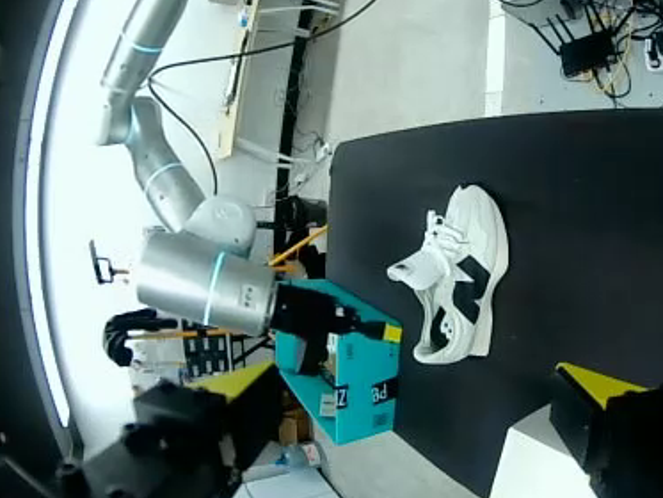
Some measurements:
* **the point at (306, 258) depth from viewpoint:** 303.0 cm.
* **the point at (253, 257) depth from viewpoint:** 367.3 cm.
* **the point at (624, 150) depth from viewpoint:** 34.8 cm.
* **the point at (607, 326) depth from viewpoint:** 37.9 cm.
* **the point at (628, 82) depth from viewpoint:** 77.1 cm.
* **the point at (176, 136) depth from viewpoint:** 314.7 cm.
